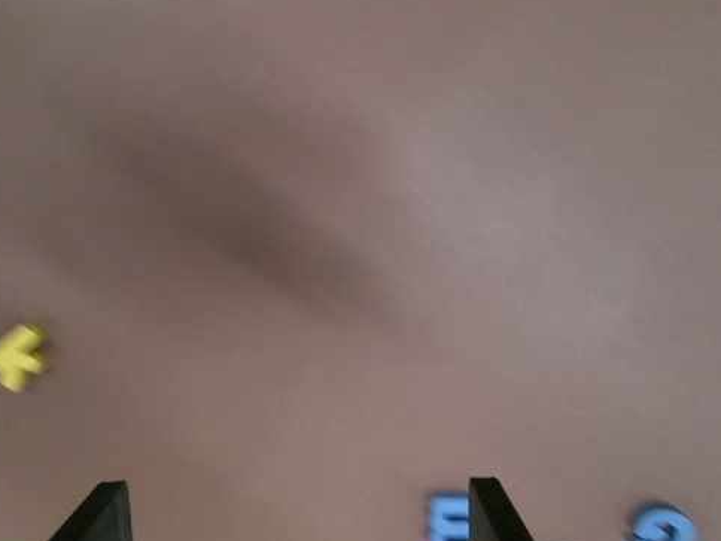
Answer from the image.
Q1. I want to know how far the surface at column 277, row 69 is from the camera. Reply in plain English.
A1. The estimated depth of the surface at column 277, row 69 from the camera is 28.3 cm.

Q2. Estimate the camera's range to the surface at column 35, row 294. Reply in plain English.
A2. Along the camera's viewing axis, the surface at column 35, row 294 is 30.2 cm out.

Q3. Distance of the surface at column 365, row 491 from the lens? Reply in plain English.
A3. Looking through the camera, the surface at column 365, row 491 is about 32.3 cm away.

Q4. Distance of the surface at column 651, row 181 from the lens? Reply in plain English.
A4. The range from the camera to the surface at column 651, row 181 is 29.3 cm.

